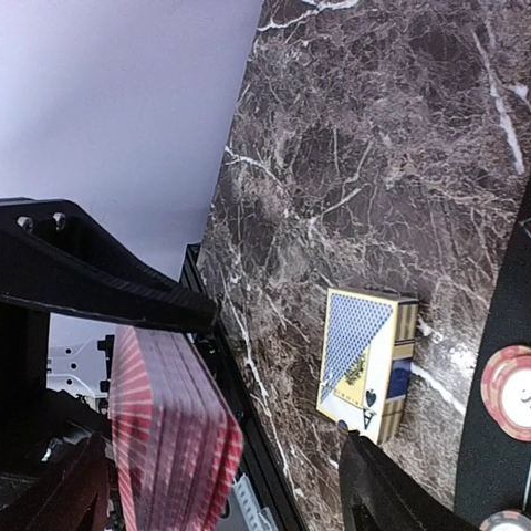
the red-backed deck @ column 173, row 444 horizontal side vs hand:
Left.
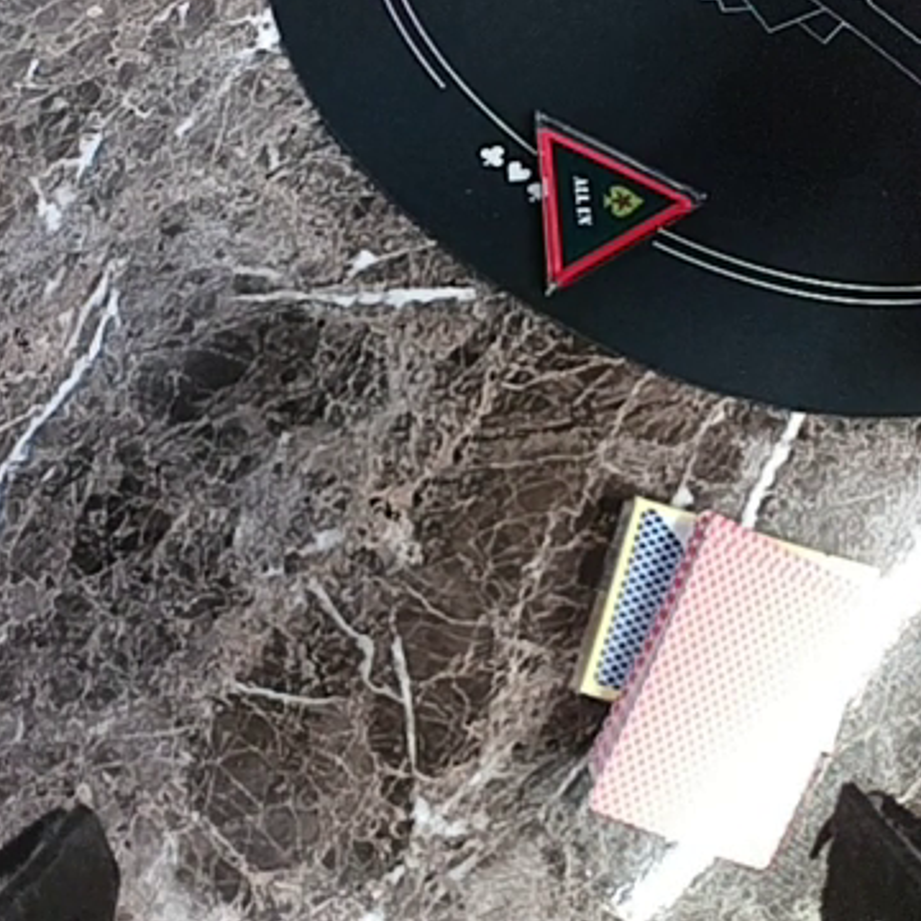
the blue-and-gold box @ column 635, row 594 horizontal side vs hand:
Right.
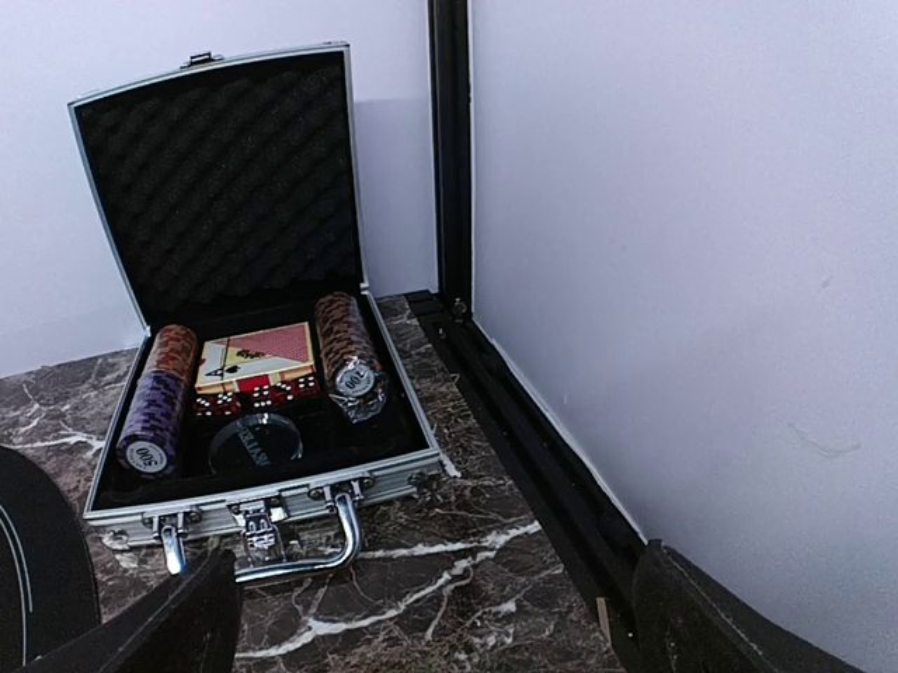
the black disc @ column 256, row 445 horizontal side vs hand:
Left.
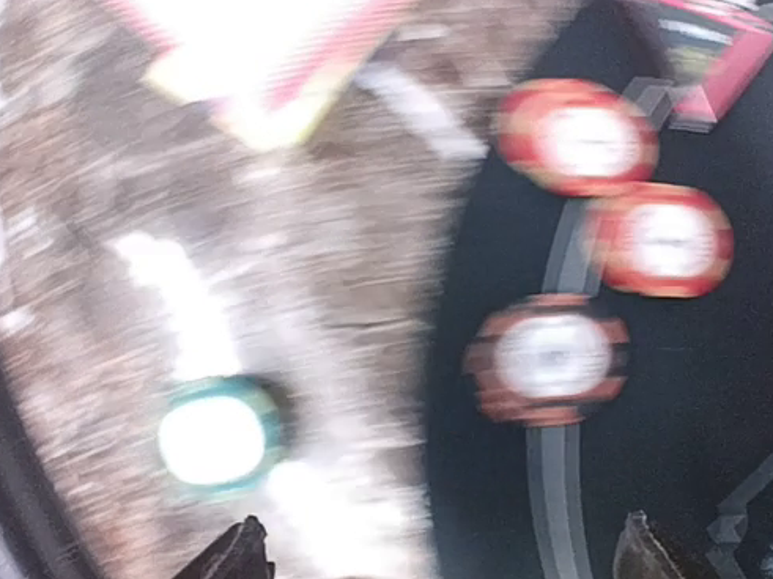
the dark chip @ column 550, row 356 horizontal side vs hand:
Right.
